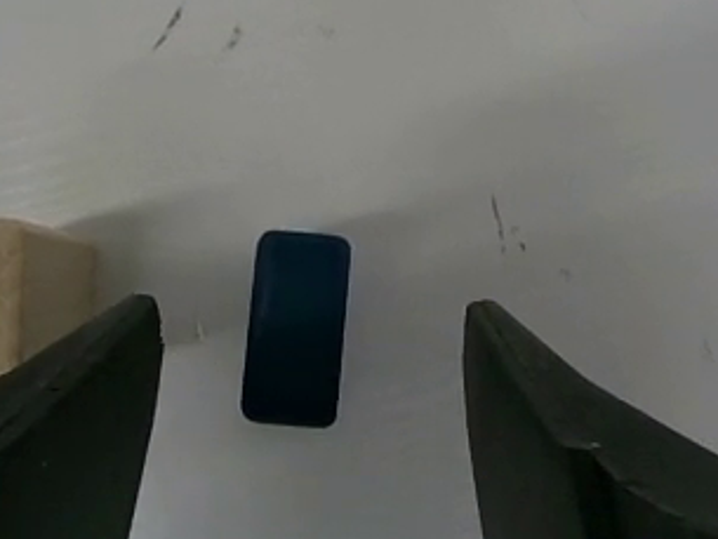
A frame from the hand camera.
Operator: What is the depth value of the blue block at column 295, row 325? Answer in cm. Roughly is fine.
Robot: Estimated at 14 cm.
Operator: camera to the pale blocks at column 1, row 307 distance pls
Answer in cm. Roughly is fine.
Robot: The depth is 14 cm.
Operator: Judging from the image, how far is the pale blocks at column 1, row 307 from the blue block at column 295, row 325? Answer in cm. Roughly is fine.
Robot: Just about 4 cm.
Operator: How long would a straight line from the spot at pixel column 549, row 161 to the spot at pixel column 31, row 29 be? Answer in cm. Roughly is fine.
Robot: ~12 cm
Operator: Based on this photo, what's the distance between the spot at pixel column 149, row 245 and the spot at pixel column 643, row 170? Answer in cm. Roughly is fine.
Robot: They're about 11 cm apart.
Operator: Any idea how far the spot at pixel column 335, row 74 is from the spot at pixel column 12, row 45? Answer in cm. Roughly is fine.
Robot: Just about 7 cm.
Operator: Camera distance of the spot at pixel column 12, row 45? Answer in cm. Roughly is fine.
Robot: Approximately 20 cm.
